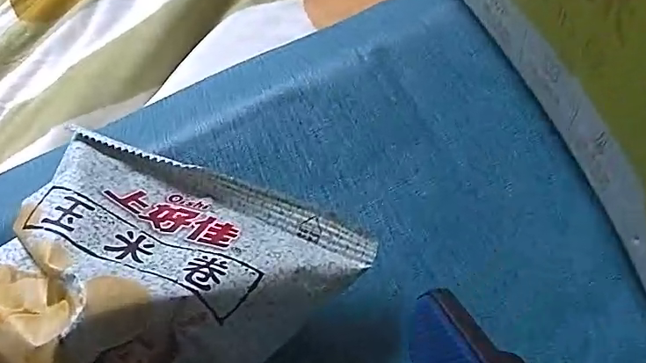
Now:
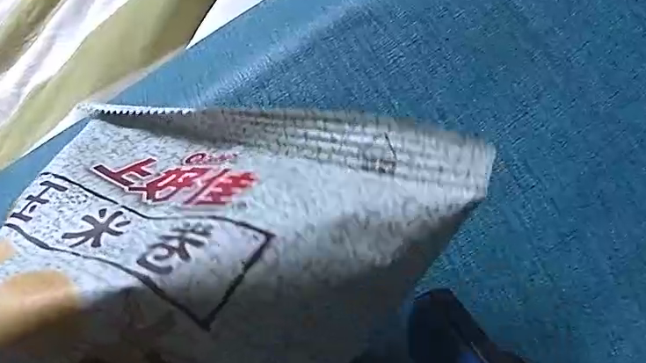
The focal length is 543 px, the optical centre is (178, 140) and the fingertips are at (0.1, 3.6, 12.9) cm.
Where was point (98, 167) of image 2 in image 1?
[107, 192]
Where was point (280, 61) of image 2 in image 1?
[230, 120]
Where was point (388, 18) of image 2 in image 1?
[315, 99]
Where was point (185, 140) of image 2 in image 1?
[162, 181]
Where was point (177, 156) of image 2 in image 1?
[161, 194]
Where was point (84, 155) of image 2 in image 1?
[92, 178]
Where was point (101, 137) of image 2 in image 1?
[97, 163]
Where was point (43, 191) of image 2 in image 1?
[72, 206]
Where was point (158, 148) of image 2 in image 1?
[144, 183]
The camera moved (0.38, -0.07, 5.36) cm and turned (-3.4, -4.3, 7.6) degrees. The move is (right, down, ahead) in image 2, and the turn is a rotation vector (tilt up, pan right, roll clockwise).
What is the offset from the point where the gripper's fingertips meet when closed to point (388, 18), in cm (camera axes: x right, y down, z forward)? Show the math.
In image 1: (315, 99)
Lens distortion: too large to triangulate
Depth ≈ 14.8 cm
Right of the camera ≈ 6.2 cm
Down from the camera ≈ -3.6 cm
From the fingertips = (right, down, depth) - fingertips = (6.2, -3.6, 14.8) - (0.1, 3.6, 12.9) = (6.1, -7.2, 1.9) cm
Between the fingers? no
